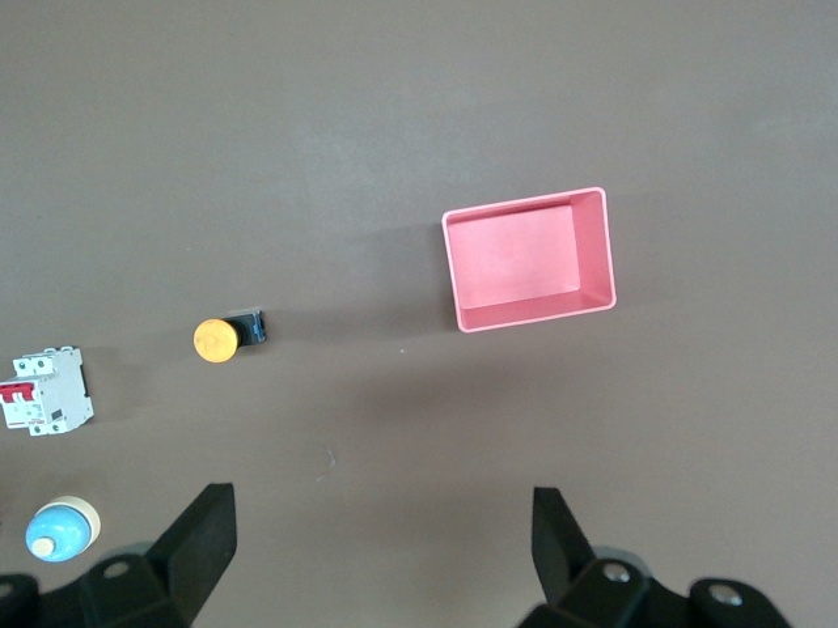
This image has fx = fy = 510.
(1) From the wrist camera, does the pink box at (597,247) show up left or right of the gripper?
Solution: right
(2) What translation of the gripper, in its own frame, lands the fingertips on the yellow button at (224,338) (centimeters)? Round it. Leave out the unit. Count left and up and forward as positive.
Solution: (16, 1, 28)
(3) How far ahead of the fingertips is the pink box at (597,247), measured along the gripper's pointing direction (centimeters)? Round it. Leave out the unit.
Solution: 31
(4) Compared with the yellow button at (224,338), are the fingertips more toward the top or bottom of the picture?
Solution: bottom
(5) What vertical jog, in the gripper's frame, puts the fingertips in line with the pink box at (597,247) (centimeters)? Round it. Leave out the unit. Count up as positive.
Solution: 9
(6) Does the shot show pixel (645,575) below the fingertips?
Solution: yes
